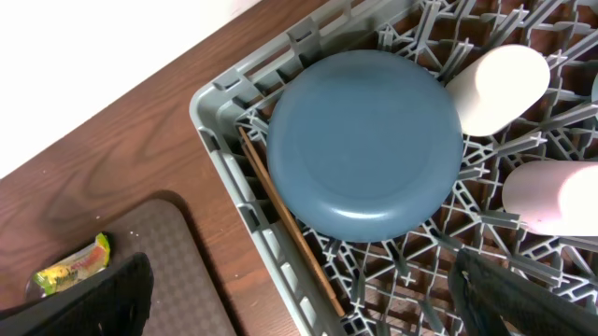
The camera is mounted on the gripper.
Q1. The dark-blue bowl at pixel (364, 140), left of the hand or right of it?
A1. right

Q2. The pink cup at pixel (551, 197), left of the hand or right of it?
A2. right

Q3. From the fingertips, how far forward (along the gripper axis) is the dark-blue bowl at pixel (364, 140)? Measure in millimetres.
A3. 186

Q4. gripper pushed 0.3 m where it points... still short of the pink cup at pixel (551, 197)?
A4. nope

